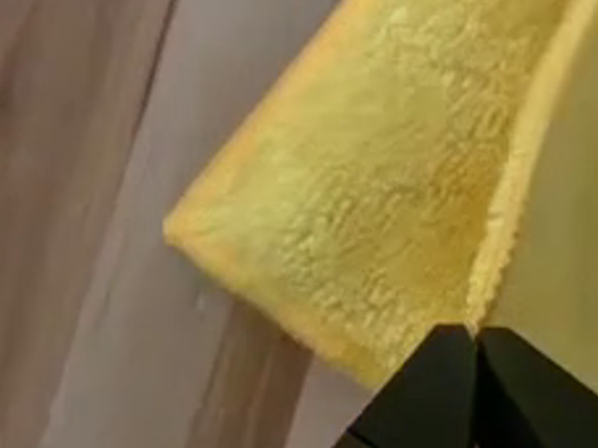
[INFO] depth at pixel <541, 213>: 157 millimetres
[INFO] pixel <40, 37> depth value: 170 millimetres
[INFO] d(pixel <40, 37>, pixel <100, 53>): 12 millimetres
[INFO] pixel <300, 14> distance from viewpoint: 170 millimetres
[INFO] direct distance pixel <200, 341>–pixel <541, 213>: 70 millimetres
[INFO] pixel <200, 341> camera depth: 169 millimetres
